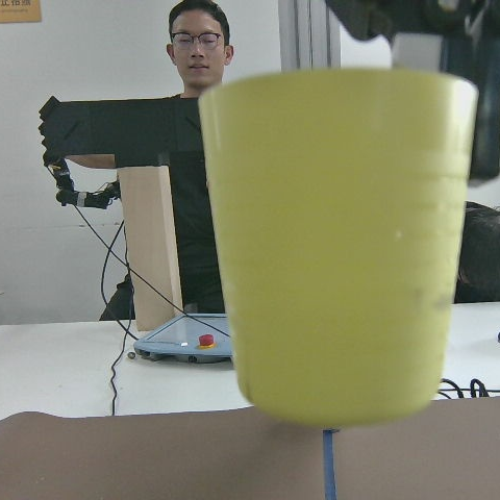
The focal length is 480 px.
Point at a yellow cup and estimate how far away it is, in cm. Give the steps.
Position in the image: (338, 167)
Edge pixels: (334, 69), (376, 422)
Span in the image = √((376 − 334)² + (422 − 69)²) = 355 px
Real span ≈ 11.3 cm
Depth = focal length × real span / span in the image = 480 × 11.3 / 355 = 15.3 cm
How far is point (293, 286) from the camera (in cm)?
15.4
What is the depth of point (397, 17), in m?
0.207
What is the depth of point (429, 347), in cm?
16.7
